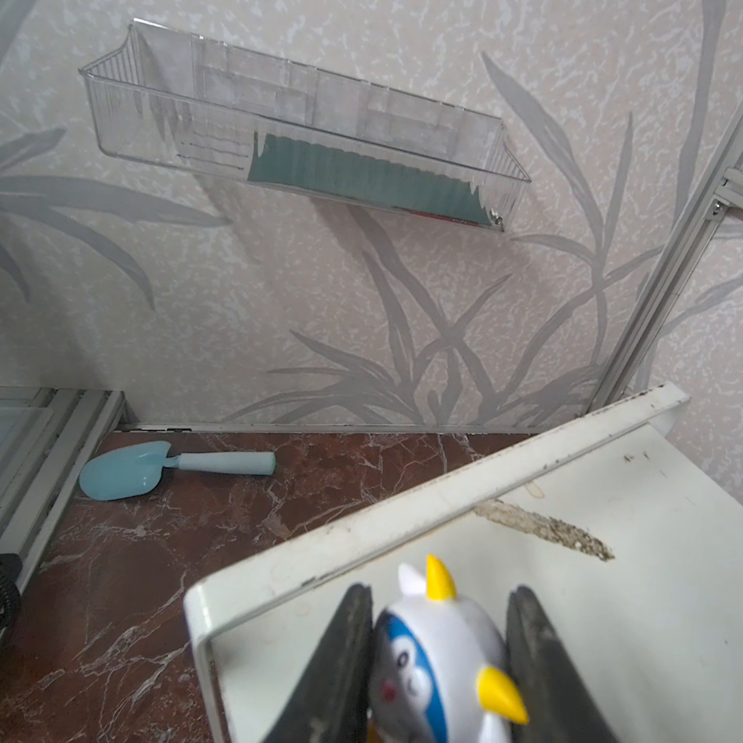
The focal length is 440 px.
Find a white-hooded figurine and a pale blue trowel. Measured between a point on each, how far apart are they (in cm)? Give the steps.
White-hooded figurine: pixel (444, 695), depth ≈ 7.5 cm
Pale blue trowel: pixel (124, 473), depth ≈ 49.0 cm
Difference in the image plane ≈ 35.2 cm
Depth difference = 49.0 − 7.5 = 41.5 cm
Total distance = √(difference in the image plane² + depth difference²) = √(35.2² + 41.5²) = 54.4 cm
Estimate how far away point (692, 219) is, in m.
0.585
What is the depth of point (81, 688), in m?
0.358
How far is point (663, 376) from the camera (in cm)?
65.5
